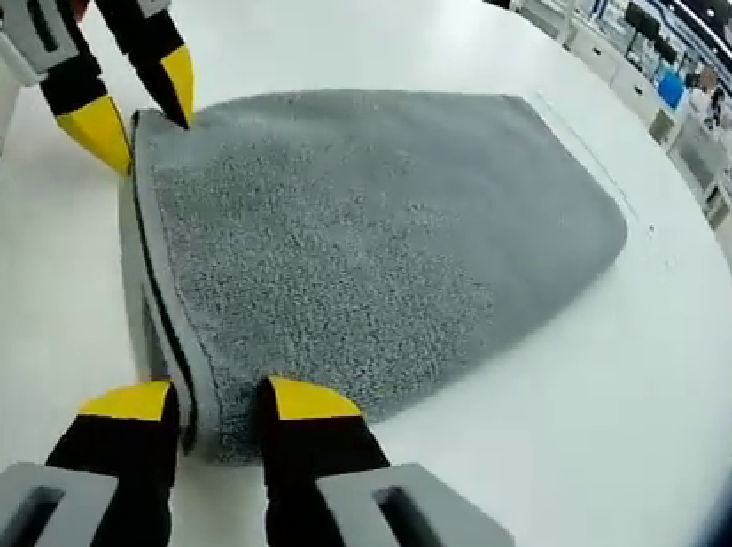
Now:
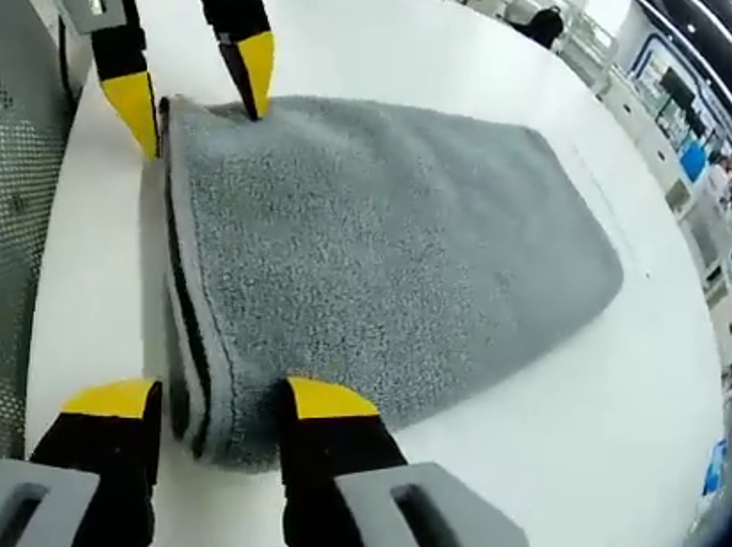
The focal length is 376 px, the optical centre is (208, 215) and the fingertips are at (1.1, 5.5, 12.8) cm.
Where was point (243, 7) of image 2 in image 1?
[158, 28]
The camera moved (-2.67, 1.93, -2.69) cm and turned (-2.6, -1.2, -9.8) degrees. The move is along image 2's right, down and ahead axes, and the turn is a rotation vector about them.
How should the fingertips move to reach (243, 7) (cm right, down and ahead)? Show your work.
Match in image 1: (158, 28)
Lens distortion: too large to triangulate
Estimated depth ≈ 16.1 cm
Right of the camera ≈ 1.7 cm
Down from the camera ≈ -10.0 cm
Offset = (right, down, depth) − fingertips = (1.7, -10.0, 16.1) − (1.1, 5.5, 12.8) = (0.6, -15.5, 3.3) cm
Would the fingertips close on that exact spot? no
